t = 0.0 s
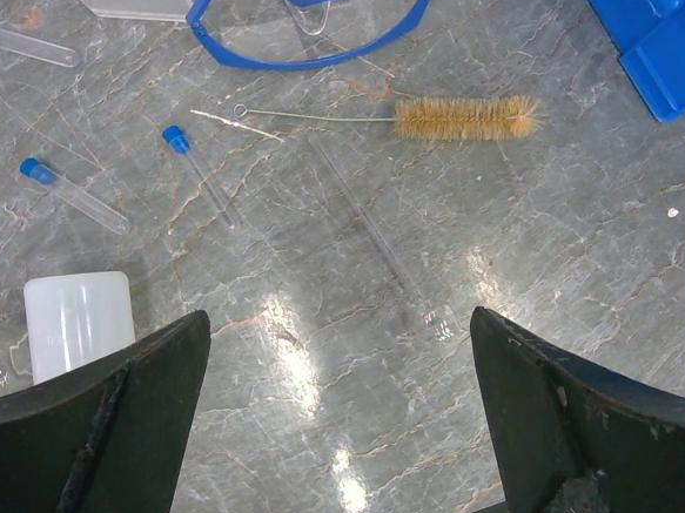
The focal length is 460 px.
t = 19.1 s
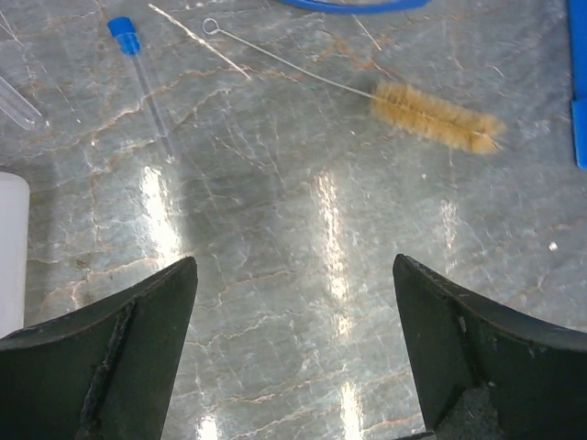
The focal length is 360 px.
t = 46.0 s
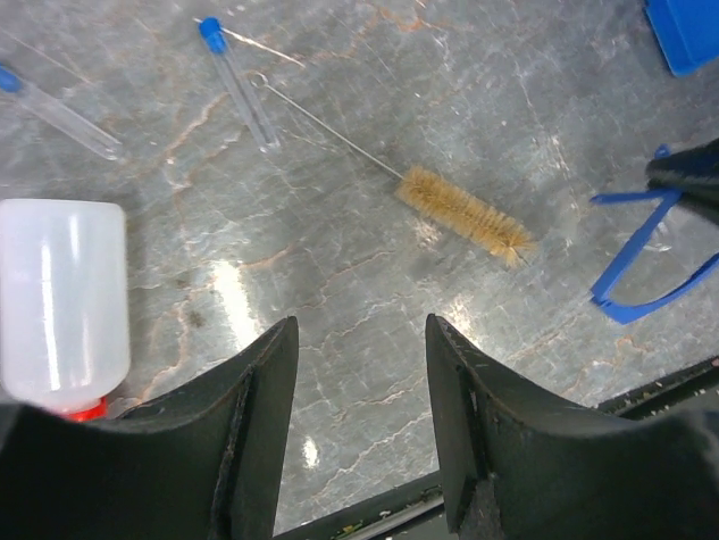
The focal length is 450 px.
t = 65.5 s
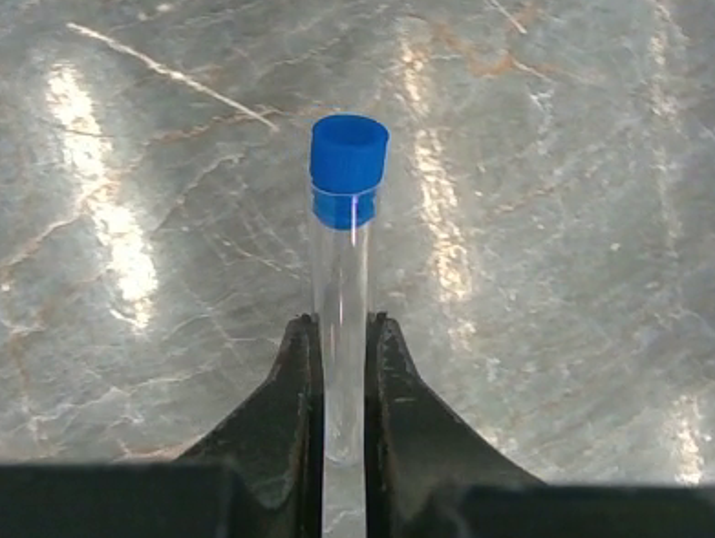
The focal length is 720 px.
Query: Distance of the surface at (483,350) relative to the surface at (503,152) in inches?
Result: 3.1 in
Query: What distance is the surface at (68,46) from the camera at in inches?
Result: 8.3 in
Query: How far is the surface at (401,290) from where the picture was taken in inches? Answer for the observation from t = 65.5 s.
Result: 10.4 in
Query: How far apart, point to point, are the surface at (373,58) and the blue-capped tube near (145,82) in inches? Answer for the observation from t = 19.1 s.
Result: 5.7 in
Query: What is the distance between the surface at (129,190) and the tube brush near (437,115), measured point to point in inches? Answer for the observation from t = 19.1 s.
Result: 8.0 in
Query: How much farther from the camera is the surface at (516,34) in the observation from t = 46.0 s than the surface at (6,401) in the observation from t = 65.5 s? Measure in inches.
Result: 2.0 in
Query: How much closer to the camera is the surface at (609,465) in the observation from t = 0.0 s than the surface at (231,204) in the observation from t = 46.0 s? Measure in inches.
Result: 8.3 in
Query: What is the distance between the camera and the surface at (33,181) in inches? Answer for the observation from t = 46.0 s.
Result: 10.5 in
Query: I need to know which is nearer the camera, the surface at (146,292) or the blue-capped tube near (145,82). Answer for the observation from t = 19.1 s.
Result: the surface at (146,292)
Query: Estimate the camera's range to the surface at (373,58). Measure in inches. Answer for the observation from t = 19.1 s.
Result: 9.4 in
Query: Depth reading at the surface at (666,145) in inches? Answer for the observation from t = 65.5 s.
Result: 10.4 in
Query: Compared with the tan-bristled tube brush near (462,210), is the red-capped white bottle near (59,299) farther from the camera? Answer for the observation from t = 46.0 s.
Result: no
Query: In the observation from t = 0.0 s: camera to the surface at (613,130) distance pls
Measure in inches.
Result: 12.5 in
